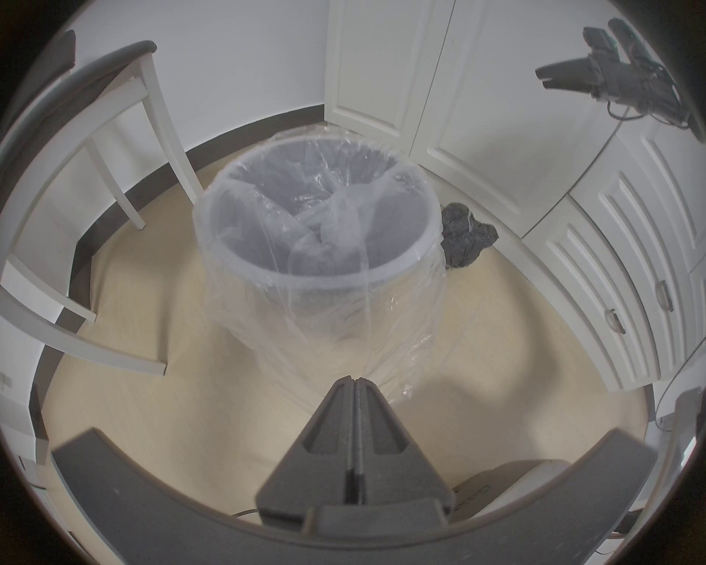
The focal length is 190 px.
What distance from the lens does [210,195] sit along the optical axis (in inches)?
5.65

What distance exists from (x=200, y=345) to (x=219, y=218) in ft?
0.952

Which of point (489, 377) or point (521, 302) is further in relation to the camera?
point (521, 302)

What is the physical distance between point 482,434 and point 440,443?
100 mm

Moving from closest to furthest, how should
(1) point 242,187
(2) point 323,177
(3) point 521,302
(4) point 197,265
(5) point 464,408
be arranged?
(1) point 242,187
(2) point 323,177
(5) point 464,408
(4) point 197,265
(3) point 521,302

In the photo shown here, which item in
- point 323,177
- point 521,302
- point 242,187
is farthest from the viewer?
point 521,302

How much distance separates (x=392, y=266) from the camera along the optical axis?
0.409 feet

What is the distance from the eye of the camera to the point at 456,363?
33.0 cm

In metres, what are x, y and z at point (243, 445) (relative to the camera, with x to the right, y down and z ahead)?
(-0.184, 0.272, 0.229)

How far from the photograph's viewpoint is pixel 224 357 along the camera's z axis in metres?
0.293

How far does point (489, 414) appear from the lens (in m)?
0.284

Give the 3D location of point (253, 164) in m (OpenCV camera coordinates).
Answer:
(-0.115, -0.137, 0.182)

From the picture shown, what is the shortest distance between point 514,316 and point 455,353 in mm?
225

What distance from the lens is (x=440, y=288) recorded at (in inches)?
15.52

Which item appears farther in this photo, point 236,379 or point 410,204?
point 236,379

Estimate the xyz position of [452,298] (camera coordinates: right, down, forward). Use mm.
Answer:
(225, 36, 396)

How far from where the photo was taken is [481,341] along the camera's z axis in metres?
0.356

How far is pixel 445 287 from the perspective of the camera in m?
0.402

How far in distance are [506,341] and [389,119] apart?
0.676m

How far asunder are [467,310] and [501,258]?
0.817ft

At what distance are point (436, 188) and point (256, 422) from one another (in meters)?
0.715

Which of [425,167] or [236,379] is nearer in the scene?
[236,379]

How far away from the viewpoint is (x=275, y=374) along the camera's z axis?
0.293m
